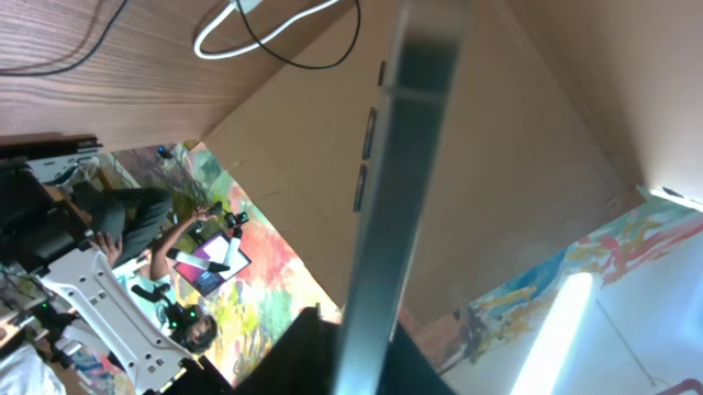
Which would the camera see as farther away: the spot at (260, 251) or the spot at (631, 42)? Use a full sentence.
In terms of distance to the camera, between the spot at (260, 251) and the spot at (631, 42) the larger belongs to the spot at (260, 251).
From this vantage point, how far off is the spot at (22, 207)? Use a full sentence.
The spot at (22, 207) lies at roughly 438 mm from the camera.
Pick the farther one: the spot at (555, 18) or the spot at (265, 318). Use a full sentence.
As for the spot at (555, 18) and the spot at (265, 318), the farther away is the spot at (265, 318).
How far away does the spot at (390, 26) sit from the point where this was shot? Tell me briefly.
The scene depth at the spot at (390, 26) is 809 mm.
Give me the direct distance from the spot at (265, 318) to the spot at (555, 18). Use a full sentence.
From the spot at (265, 318) to the spot at (555, 18) it is 2747 mm.
